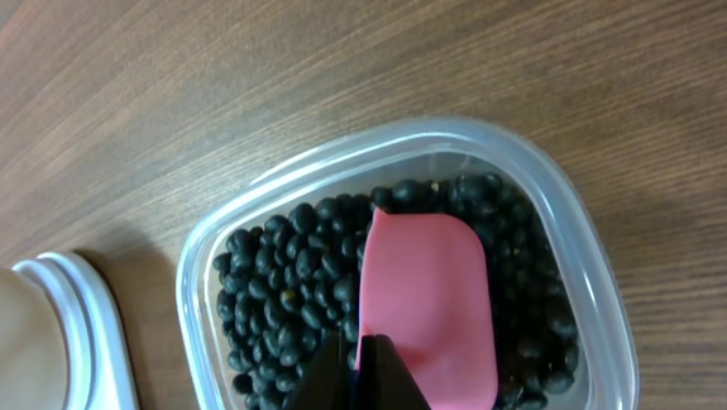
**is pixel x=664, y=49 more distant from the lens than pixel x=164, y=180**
no

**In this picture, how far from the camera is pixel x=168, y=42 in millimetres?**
288

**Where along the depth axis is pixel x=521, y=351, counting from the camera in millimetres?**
126

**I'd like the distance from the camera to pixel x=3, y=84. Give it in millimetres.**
421

